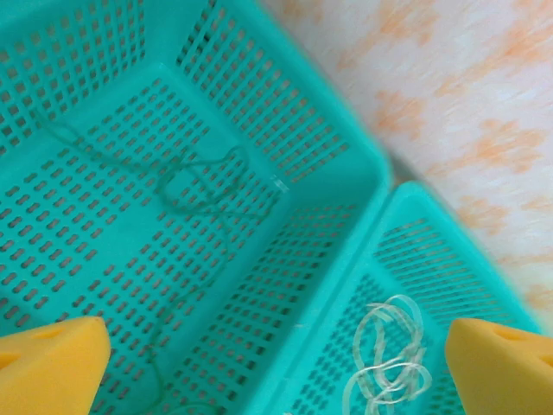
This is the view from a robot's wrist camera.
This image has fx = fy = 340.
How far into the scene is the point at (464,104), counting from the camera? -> 0.284 m.
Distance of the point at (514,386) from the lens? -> 0.069 m.
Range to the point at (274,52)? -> 0.269 m.
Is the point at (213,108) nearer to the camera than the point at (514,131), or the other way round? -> The point at (514,131).
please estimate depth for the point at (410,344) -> 0.400 m.
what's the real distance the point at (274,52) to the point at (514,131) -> 0.207 m.
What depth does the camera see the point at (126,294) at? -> 0.271 m.
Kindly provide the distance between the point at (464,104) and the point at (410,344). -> 0.274 m.
